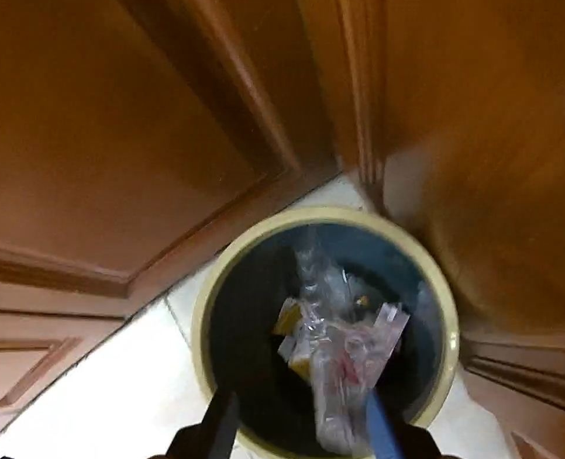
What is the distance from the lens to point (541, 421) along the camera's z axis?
16.8cm

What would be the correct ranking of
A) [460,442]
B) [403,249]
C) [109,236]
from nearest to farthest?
[403,249] → [109,236] → [460,442]

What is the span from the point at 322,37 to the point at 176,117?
0.409 feet

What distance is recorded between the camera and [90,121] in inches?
8.61

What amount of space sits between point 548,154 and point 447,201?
0.385 ft

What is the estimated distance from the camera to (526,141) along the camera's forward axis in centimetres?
10.3

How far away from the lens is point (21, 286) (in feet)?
0.964

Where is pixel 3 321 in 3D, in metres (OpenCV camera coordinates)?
(-0.323, 0.085, 0.310)

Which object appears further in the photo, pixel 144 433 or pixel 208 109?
pixel 144 433

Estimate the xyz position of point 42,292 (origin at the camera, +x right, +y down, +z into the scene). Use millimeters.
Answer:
(-264, 55, 326)

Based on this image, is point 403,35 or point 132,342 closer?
point 403,35

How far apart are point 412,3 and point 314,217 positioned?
20.5 cm

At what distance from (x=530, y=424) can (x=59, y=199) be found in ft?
1.363

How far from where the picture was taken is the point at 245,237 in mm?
313

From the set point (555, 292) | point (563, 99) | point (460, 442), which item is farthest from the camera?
point (460, 442)

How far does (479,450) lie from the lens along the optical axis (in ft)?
1.255

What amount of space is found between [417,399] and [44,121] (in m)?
0.374

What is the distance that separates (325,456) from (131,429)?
0.430 meters

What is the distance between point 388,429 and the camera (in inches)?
3.32

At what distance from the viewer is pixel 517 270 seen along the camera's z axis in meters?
0.155

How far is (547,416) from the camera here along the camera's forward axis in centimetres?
15.6

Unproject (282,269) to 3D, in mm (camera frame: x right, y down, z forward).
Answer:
(0, 43, 388)

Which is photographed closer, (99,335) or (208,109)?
(208,109)
